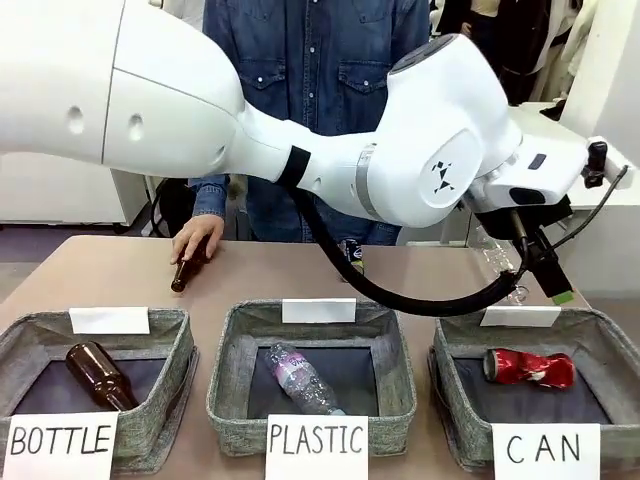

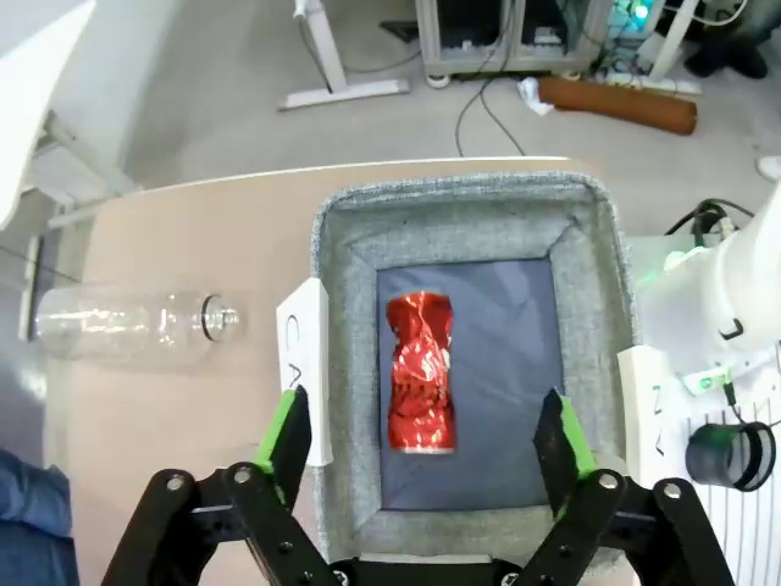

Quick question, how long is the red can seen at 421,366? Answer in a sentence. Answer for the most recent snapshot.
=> It comes to about 11.8 cm.
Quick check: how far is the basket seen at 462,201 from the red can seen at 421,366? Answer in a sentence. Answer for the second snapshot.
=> I get 13.1 cm.
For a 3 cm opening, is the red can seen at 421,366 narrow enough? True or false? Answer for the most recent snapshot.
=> False
